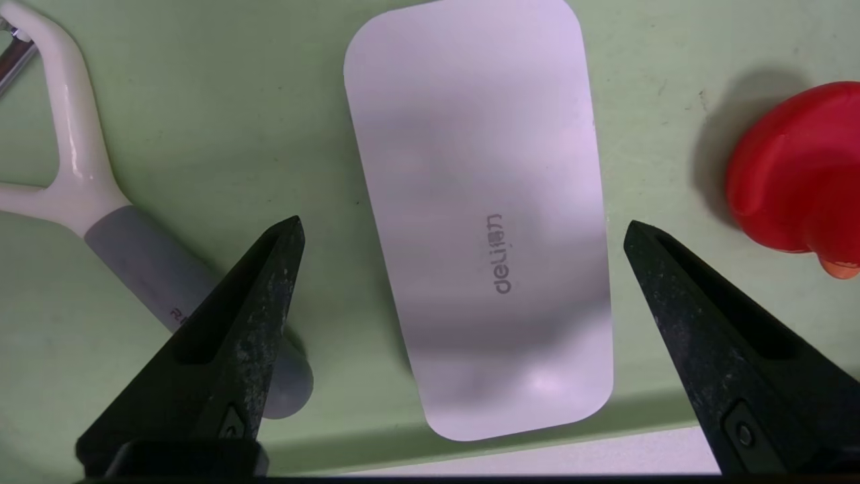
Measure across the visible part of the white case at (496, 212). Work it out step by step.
Real size ≈ 6.0 cm
Edge pixels: (378, 234), (602, 194)
Size in pixels = √((602 − 378)² + (234 − 194)²) = 228 px
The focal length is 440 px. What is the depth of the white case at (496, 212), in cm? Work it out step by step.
Distance from the camera = focal length × real size ÷ size in pixels = 440 × 6.0 ÷ 228 = 11.6 cm
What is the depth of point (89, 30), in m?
0.126
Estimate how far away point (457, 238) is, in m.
0.115
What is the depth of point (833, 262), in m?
0.118
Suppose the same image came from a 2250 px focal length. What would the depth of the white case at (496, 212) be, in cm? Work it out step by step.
Distance from the camera = focal length × real size ÷ size in pixels = 2250 × 6.0 ÷ 228 = 59.2 cm
